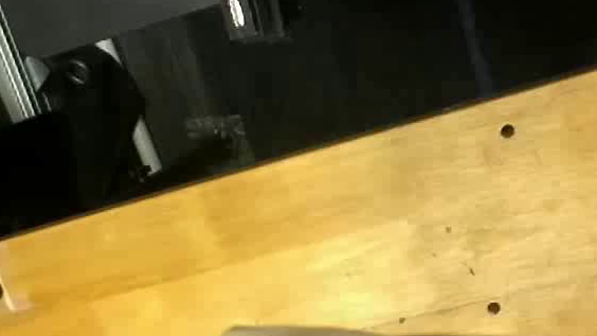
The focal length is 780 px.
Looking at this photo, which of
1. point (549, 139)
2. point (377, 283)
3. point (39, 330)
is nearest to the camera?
point (549, 139)

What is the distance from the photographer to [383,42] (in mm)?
1302

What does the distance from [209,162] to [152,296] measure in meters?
0.805

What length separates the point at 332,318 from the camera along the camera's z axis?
1.945ft

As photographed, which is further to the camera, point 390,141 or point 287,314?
point 287,314

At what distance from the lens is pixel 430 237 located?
56.3cm

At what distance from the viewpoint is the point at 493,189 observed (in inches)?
21.49

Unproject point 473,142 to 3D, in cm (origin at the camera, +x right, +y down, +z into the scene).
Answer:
(12.2, -1.7, 54.1)

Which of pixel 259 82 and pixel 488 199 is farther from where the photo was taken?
pixel 259 82

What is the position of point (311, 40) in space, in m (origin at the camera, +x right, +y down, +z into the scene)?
(0.023, -0.210, 1.324)

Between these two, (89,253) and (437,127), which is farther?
(89,253)

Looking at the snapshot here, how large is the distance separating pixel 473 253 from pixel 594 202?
0.298ft

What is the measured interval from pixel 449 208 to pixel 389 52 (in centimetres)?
78.1

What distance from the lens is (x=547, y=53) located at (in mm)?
1257

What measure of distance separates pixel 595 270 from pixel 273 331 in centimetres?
23.7

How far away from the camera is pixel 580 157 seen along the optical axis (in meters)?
0.530

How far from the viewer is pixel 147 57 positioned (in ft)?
4.559

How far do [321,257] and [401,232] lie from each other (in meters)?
0.064

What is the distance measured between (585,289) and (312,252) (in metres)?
0.202

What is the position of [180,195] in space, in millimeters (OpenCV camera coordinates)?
(-89, 21, 592)

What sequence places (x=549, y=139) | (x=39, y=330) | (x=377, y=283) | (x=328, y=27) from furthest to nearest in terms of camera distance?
(x=328, y=27), (x=39, y=330), (x=377, y=283), (x=549, y=139)

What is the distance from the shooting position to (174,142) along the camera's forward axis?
141.8 cm

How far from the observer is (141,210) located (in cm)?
60.0
